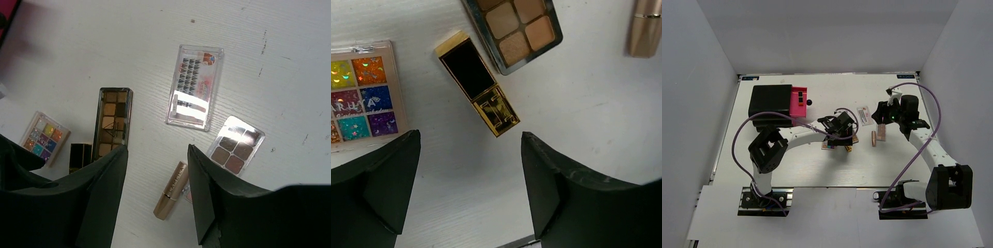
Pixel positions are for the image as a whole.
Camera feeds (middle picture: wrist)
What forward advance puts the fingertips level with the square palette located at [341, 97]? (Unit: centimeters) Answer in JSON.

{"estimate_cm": 2}

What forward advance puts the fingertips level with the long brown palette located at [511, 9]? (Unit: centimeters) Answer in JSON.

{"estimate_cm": 7}

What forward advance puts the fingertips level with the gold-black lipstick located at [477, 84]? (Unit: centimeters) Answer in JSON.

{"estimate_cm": 3}

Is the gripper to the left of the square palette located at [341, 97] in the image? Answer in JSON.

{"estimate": false}

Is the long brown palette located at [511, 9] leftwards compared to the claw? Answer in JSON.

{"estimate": false}

